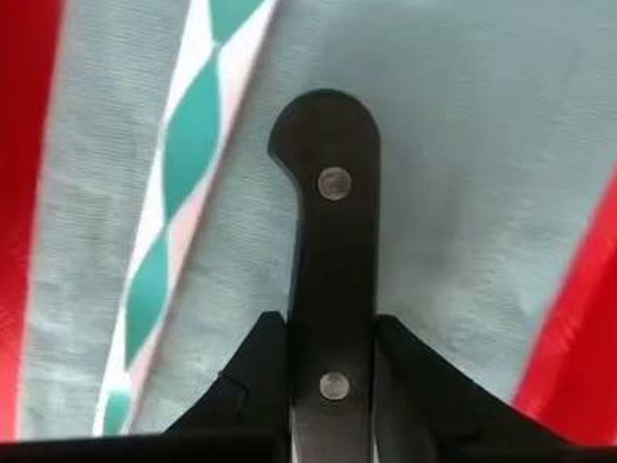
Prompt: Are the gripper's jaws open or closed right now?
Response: They look closed around the black handle.

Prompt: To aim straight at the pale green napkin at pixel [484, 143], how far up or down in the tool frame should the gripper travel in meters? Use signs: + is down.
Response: -0.041

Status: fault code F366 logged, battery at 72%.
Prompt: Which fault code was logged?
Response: F366

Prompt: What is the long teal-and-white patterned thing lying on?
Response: It is lying on a pale grey-green surface that looks like fabric.

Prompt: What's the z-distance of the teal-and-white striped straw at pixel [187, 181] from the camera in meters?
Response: 0.112

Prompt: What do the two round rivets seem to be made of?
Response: They seem to be made of metal.

